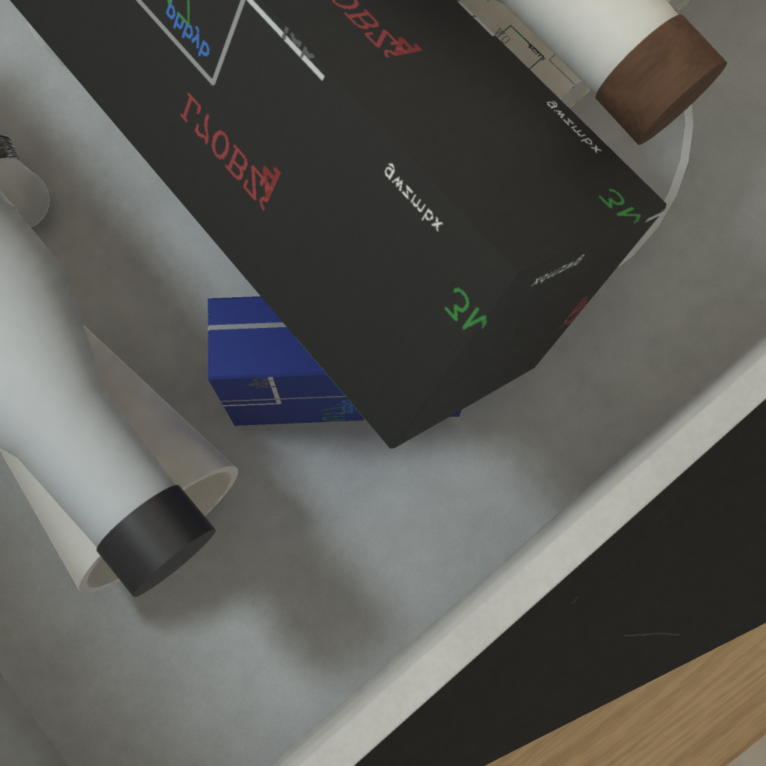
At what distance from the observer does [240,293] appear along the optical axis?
418mm

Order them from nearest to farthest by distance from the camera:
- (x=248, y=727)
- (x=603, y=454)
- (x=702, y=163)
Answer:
(x=248, y=727) < (x=603, y=454) < (x=702, y=163)

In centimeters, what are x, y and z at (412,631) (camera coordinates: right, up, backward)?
(1.1, -9.0, -38.7)

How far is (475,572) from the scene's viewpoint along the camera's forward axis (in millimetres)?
392

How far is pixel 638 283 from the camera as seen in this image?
42.1 centimetres

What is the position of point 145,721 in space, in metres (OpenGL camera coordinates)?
(-0.084, -0.119, -0.378)

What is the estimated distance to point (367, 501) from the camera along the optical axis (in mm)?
398

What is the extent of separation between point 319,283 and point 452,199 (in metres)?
0.054

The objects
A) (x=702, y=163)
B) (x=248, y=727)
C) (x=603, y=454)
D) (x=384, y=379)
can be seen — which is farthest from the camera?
(x=702, y=163)

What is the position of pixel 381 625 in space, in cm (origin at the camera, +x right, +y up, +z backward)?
(0.0, -8.8, -38.7)

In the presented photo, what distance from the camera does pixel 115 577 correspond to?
375mm

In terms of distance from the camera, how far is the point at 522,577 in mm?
178

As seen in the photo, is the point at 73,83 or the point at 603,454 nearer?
the point at 603,454

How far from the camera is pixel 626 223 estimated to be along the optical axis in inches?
10.77

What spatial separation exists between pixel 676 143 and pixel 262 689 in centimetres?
24.9

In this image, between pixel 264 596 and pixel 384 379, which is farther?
pixel 264 596

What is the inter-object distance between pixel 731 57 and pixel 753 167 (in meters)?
0.050

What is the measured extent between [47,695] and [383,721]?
246mm

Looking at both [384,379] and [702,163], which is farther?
[702,163]

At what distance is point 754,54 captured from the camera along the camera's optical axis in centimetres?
44.7

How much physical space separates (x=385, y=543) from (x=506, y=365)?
114 mm

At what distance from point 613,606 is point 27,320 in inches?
8.99

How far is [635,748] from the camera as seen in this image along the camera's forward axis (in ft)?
1.249
